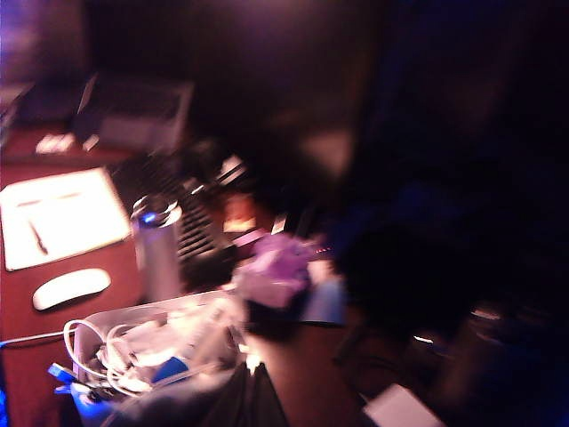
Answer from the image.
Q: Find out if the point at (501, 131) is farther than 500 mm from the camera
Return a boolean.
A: True
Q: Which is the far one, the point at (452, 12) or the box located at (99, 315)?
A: The point at (452, 12)
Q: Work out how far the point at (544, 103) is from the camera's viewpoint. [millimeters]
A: 738 mm
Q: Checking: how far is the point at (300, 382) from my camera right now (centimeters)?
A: 62.8 cm
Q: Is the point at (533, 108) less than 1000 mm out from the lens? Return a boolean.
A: True
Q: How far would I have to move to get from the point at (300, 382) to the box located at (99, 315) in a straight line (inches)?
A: 12.5 in
